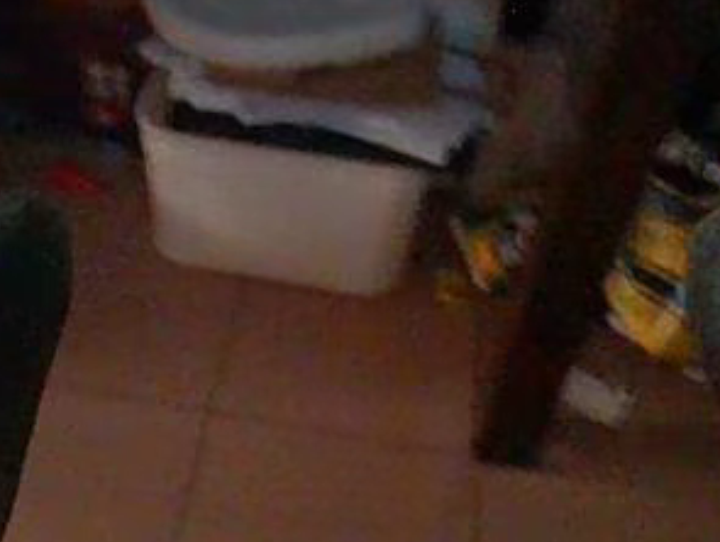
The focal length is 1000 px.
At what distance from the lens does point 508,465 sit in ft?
3.224

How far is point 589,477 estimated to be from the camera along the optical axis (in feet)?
3.217

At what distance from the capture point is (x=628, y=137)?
691mm

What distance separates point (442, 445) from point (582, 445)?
138 millimetres

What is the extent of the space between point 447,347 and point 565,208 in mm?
352

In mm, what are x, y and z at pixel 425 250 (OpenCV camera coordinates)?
(75, -25, 1133)

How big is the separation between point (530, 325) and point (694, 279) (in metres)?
0.745

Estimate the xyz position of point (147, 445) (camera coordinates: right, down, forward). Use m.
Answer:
(-0.206, 0.168, 0.974)

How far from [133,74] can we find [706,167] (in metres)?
0.633

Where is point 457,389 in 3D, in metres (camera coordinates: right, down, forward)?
(0.100, 0.119, 1.038)

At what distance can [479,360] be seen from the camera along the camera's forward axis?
1062 millimetres

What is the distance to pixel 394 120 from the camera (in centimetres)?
92.1

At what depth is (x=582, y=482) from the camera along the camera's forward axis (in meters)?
0.978

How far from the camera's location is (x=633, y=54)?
2.098 ft

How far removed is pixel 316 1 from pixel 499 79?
19.7 cm

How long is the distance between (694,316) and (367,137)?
0.838 meters

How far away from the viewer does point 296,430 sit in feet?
3.263

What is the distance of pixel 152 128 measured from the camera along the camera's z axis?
0.946 metres
